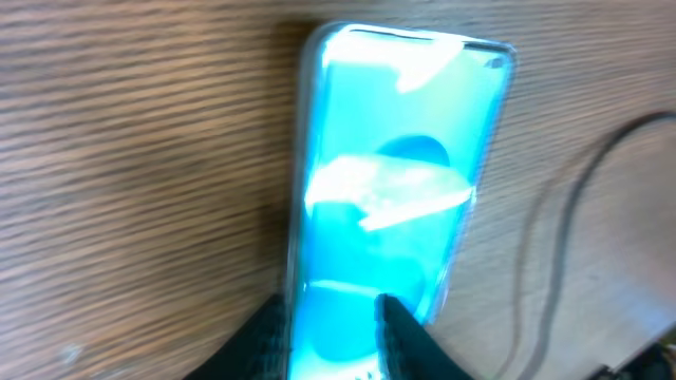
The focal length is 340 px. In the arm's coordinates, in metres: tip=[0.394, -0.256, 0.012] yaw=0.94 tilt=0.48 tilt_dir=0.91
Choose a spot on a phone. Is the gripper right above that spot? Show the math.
Phone: pixel (402, 91)
Where the gripper would land: (318, 285)
Offset right in the picture ≈ 0.025 m
Offset up in the picture ≈ 0.056 m
Picture right, in the arm's axes = (cos(yaw), sin(yaw)) = (cos(0.94), sin(0.94)) = (0.590, 0.808)
Picture up, in the arm's axes = (-sin(yaw), cos(yaw)) = (-0.808, 0.590)
Move = offset right · picture right + offset up · picture up = 0.025 · (0.590, 0.808) + 0.056 · (-0.808, 0.590) = (-0.030, 0.053) m
New position = tip + move = (0.394, -0.256) + (-0.030, 0.053) = (0.364, -0.203) m
Distance to move = √((-0.030)² + 0.053²) = 0.061 m
Lined up (within 0.02 m)? 0.061 ≥ 0.02, so no
